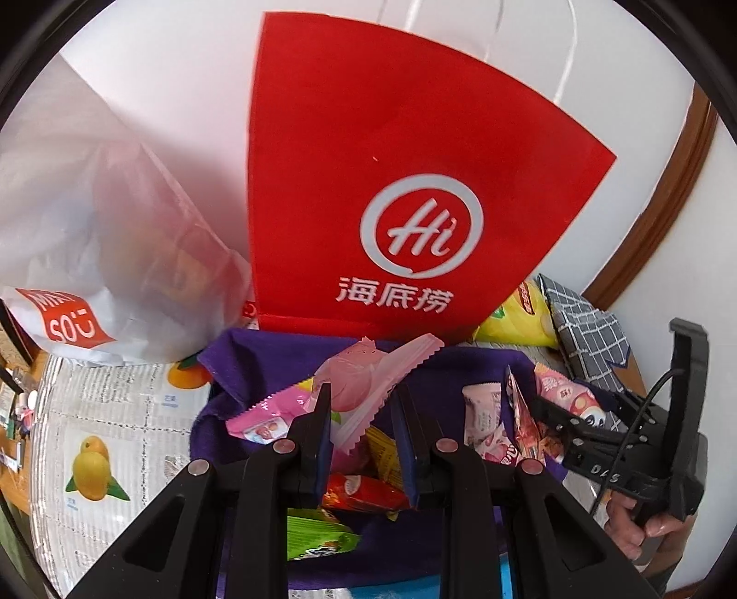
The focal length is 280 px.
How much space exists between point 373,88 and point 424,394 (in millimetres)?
256

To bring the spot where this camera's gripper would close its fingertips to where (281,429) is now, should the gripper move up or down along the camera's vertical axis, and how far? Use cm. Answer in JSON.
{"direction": "down", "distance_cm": 3.3}

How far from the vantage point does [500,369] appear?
28.8 cm

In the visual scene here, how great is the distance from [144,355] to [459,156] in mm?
273

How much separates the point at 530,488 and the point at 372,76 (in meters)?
0.163

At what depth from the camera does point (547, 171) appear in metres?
0.132

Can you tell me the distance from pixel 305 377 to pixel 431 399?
0.408 feet

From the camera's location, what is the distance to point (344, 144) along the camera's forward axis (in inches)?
4.87

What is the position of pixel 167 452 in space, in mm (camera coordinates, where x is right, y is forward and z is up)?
(-166, 178, -113)

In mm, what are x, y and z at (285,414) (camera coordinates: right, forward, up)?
(-50, 171, -61)

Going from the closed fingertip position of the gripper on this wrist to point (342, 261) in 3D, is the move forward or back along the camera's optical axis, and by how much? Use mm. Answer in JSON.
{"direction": "forward", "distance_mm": 62}

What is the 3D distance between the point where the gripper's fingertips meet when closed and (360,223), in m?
0.101

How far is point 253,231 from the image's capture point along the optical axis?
0.530 ft

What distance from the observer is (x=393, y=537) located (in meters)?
0.182

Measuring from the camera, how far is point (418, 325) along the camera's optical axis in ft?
0.846

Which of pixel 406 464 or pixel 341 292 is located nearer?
pixel 406 464

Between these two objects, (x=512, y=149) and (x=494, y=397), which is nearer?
(x=512, y=149)

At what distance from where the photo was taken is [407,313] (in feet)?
0.797

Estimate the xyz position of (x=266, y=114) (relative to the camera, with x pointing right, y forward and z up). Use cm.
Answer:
(-4.6, 10.3, 9.8)

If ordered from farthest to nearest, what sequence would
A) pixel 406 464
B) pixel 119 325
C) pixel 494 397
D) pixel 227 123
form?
pixel 494 397 → pixel 227 123 → pixel 119 325 → pixel 406 464

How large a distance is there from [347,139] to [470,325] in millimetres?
210

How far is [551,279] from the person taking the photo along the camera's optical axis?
0.451 m

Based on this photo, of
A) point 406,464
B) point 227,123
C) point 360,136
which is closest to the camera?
point 406,464

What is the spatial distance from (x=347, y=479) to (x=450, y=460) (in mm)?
106

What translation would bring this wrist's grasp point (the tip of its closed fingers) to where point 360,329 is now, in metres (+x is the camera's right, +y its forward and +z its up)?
(-0.002, 0.126, 0.026)

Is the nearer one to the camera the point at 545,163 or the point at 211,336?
the point at 545,163

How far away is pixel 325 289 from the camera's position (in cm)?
21.4
